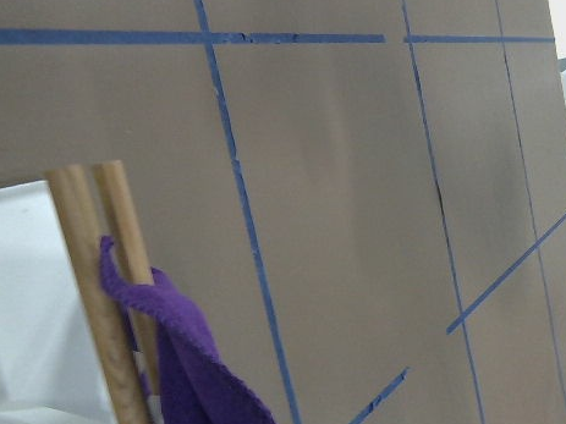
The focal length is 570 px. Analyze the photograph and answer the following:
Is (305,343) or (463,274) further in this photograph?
(463,274)

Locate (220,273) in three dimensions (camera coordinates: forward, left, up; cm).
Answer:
(47.0, 5.2, -5.1)

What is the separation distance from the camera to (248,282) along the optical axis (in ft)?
1.624

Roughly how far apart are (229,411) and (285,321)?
13.22 inches

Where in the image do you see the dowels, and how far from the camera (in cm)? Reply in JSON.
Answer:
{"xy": [93, 279], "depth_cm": 22.9}

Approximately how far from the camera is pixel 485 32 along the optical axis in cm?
104.4

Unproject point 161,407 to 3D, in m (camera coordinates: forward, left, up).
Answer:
(0.223, 0.048, -0.078)

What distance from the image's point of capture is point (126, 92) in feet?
1.356

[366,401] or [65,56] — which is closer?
[65,56]

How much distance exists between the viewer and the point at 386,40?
0.741 metres

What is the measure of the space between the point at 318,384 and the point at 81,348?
0.882 feet

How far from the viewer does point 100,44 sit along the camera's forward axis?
399 millimetres

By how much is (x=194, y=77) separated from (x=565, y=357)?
1.091 metres

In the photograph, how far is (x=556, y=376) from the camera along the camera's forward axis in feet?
3.824

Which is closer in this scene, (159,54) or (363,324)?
(159,54)

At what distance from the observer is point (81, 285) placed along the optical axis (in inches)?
9.01

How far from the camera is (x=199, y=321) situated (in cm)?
26.7

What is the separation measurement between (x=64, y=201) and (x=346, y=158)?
44.7cm
